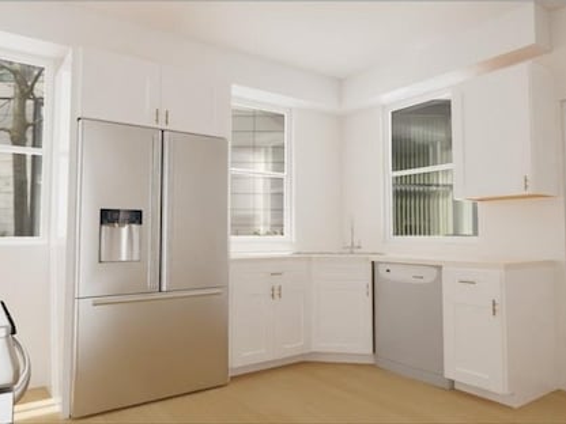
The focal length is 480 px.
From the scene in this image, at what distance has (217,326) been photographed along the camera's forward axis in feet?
11.0

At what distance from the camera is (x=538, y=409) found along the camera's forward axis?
2.89 metres

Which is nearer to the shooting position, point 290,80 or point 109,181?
point 109,181

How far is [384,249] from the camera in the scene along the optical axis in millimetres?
4483

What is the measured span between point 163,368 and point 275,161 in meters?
2.27

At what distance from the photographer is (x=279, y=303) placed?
12.4ft

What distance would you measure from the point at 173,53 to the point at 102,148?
113 cm

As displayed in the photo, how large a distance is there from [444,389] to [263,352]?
1317mm

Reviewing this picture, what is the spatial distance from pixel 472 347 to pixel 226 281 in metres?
1.71

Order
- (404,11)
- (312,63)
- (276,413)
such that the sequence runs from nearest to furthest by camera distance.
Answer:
(276,413), (404,11), (312,63)

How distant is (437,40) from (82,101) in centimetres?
269

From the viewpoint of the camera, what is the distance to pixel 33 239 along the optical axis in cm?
331

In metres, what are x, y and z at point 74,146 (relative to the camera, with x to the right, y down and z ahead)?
(-1.27, -0.40, 2.89)

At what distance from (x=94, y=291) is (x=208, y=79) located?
1.66 metres

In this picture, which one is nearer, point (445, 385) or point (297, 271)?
point (445, 385)

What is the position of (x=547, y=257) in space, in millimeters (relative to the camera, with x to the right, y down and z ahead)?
(1832, 316, 3308)

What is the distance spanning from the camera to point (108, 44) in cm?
335

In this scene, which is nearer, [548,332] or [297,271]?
[548,332]

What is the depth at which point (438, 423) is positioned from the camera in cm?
268

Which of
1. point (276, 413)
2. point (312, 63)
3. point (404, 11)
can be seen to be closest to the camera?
point (276, 413)

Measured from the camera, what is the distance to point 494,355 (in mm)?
2961

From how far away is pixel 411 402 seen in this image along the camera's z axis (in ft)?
9.84

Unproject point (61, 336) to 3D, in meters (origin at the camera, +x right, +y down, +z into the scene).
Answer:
(-1.34, 0.76, 2.90)
